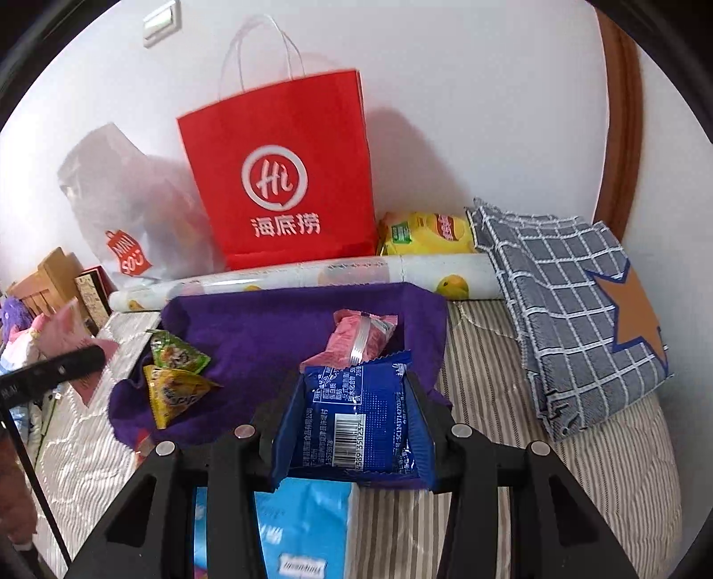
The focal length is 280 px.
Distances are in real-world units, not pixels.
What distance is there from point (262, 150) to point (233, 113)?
0.201 feet

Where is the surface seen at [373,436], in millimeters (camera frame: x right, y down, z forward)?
(8, 50, 100)

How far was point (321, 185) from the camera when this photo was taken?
0.292m

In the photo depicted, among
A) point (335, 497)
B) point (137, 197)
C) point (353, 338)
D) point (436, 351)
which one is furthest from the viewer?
point (137, 197)

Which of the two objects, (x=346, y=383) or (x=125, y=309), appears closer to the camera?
(x=346, y=383)

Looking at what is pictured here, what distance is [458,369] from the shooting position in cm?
26.2

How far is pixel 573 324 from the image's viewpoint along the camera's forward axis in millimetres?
231

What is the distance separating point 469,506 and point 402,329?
0.791 ft

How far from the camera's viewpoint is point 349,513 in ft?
0.427

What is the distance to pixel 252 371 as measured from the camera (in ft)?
0.914

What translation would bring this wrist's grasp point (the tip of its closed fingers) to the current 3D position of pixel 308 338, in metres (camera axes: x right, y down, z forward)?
(-0.050, -0.004, 0.173)

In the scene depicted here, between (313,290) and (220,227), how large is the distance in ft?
0.563

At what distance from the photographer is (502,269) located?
29.4 centimetres

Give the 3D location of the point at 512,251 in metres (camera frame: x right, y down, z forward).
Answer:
(0.177, -0.064, 0.260)

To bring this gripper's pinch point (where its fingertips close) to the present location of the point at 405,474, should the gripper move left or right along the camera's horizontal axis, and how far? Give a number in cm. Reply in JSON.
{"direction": "right", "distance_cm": 2.0}

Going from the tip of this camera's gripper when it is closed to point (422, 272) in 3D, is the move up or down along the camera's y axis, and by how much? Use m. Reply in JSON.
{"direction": "up", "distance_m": 0.080}

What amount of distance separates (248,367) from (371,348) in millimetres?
144

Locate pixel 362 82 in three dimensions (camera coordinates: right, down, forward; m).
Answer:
(0.016, -0.330, 0.296)

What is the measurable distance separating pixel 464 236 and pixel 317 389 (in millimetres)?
350

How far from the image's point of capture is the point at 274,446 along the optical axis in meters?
0.073

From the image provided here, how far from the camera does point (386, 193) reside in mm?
417

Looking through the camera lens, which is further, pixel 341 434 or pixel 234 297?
pixel 234 297

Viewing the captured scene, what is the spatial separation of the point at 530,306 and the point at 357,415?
21.5 centimetres

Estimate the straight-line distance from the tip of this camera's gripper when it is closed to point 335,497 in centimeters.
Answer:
7.8

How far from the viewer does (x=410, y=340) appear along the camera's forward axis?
258 mm

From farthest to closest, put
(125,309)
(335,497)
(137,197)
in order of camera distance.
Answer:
(125,309) → (137,197) → (335,497)
